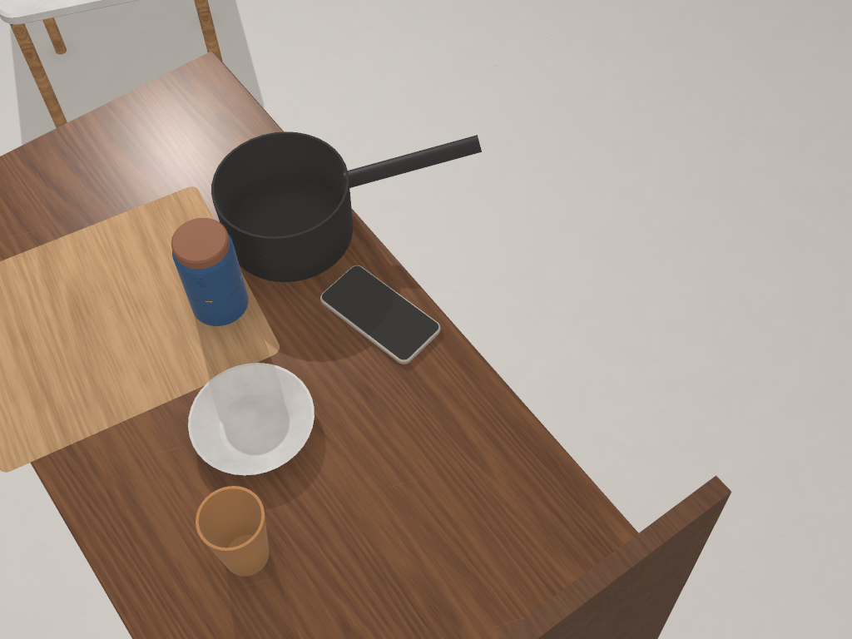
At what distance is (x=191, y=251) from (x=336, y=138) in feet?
4.783

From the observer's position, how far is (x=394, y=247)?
2.491 meters

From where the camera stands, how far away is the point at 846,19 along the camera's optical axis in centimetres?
284.6

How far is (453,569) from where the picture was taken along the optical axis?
119.2 cm

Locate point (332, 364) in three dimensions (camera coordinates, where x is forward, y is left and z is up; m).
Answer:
(1.334, 0.113, -0.054)

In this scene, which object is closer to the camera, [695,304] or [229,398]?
[229,398]

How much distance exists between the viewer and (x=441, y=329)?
1356 mm

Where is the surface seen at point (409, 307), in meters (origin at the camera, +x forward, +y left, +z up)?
(1.366, 0.020, 0.015)

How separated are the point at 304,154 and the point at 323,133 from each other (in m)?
1.270

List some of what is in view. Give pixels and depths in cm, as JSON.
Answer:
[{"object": "jar", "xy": [210, 271], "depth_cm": 126.8}, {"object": "plate", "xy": [250, 418], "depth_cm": 129.2}]

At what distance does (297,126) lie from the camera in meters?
2.696

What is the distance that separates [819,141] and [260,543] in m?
1.963

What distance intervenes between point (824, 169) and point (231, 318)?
1727mm

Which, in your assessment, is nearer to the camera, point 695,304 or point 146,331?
point 146,331

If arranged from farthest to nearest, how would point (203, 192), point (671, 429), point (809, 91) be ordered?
point (809, 91) → point (671, 429) → point (203, 192)

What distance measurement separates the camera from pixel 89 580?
2.090 metres

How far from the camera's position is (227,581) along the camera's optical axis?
46.90 inches

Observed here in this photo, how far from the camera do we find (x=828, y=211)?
2.513m
